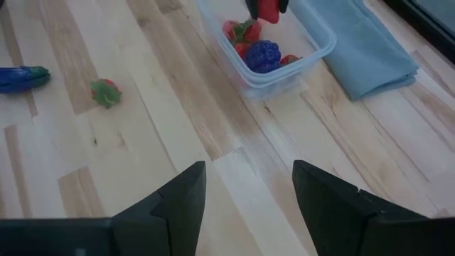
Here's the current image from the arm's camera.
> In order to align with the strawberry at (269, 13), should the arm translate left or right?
Right
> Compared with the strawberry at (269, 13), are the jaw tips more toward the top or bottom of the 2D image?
Bottom
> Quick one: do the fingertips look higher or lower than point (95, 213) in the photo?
Higher
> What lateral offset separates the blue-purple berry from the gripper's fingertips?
3.3 centimeters to the right
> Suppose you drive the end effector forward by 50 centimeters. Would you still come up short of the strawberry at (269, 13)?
No
